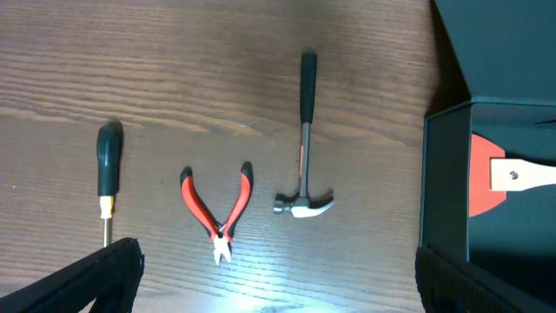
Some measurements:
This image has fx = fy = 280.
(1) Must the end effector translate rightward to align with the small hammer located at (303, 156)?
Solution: yes
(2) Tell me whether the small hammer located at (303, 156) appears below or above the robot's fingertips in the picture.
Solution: above
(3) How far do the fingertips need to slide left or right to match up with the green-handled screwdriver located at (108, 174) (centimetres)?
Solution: left 18.5 centimetres
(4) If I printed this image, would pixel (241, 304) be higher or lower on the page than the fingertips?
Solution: lower
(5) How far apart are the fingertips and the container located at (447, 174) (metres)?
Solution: approximately 0.234 metres
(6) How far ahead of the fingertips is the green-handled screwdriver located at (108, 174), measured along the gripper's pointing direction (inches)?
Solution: approximately 7.6 inches
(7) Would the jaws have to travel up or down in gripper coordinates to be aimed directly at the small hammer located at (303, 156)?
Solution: down
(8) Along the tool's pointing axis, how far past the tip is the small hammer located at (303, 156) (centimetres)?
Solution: approximately 21.1 centimetres
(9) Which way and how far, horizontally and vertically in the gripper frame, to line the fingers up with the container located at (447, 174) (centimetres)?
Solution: right 15.9 centimetres, then down 6.0 centimetres
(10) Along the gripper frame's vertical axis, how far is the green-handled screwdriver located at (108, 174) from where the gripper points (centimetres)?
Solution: down 7.8 centimetres
